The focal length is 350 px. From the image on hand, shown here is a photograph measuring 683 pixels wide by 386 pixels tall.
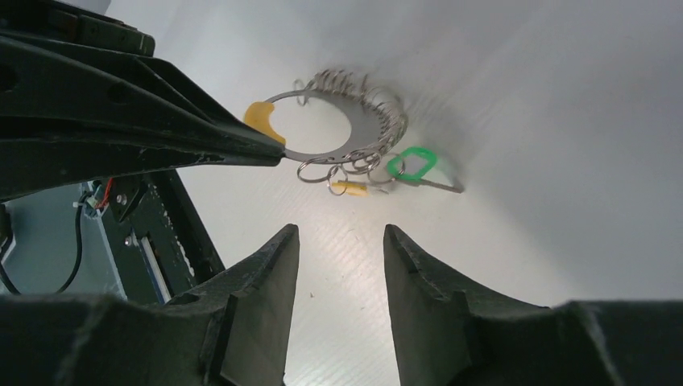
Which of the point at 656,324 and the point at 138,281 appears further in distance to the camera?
the point at 138,281

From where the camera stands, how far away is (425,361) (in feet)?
0.24

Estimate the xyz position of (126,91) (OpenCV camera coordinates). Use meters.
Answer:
(-0.080, -0.037, 0.126)

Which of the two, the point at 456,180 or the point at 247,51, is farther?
the point at 247,51

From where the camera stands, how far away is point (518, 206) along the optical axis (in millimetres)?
205

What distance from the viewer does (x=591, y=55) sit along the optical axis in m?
0.19

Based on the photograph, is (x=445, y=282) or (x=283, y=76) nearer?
(x=445, y=282)

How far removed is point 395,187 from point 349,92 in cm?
8.9

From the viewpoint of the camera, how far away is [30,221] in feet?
2.03

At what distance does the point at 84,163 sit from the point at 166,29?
401 millimetres

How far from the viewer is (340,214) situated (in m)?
0.27

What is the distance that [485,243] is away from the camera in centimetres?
21.2

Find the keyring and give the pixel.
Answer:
(319, 153)

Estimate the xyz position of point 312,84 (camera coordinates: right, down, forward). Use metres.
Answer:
(-0.028, -0.094, 0.301)

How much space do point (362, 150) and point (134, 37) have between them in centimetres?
15.9

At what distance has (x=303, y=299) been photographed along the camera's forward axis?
0.28m

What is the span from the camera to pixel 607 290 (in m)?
0.18

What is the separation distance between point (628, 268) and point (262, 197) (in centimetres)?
26.5
